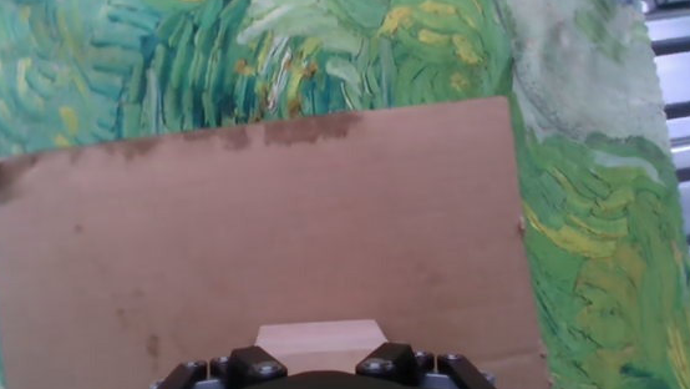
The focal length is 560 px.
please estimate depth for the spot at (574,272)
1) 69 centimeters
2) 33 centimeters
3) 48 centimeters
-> 2)
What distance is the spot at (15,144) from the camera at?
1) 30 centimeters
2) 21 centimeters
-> 1)
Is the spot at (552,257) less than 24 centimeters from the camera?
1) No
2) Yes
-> 1)
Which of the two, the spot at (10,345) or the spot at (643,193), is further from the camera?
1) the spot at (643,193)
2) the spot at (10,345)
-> 1)
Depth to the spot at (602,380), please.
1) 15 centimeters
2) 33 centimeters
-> 2)
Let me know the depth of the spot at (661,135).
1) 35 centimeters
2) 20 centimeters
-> 1)
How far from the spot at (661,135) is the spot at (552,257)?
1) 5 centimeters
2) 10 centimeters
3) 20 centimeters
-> 2)
